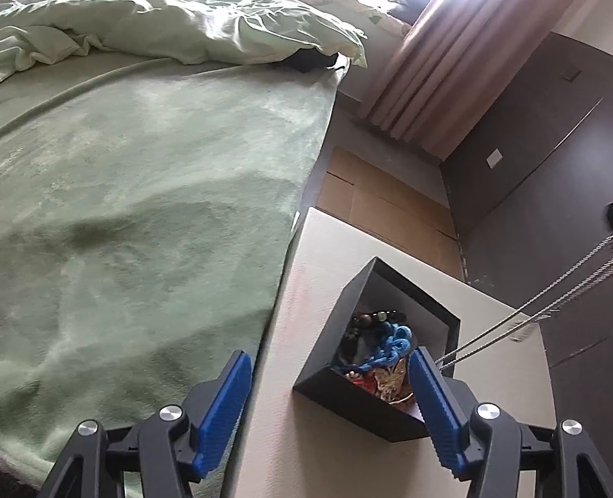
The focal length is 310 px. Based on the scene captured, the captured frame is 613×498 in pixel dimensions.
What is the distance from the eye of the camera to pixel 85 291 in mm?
196

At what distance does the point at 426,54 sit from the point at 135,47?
1.342 metres

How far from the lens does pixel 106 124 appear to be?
0.302m

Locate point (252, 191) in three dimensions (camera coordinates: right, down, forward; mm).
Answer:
(-59, -62, 325)

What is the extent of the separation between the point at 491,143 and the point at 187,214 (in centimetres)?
154.9

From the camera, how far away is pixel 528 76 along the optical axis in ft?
3.564

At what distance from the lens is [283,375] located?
8.72 inches

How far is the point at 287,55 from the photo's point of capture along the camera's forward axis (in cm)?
57.5

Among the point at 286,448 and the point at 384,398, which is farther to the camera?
the point at 384,398

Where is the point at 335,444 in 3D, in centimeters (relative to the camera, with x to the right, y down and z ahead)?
(2.0, 14.9, 20.0)

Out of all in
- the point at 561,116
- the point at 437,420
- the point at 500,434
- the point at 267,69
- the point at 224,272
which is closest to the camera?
the point at 500,434

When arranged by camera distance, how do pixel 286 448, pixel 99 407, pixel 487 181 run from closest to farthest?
1. pixel 99 407
2. pixel 286 448
3. pixel 487 181

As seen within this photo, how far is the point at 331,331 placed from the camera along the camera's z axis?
9.11 inches

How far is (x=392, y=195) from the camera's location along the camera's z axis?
1.315m

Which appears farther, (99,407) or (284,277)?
(284,277)

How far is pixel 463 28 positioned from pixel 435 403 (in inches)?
65.25

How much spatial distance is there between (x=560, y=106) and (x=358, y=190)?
3.280 ft

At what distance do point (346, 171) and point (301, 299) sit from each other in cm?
109.2

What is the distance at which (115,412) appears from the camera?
155mm

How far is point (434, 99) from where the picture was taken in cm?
139.2

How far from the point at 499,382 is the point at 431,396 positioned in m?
0.322

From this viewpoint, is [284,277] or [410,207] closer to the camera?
[284,277]

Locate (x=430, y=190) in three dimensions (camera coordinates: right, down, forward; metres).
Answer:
(0.652, -0.318, 1.515)
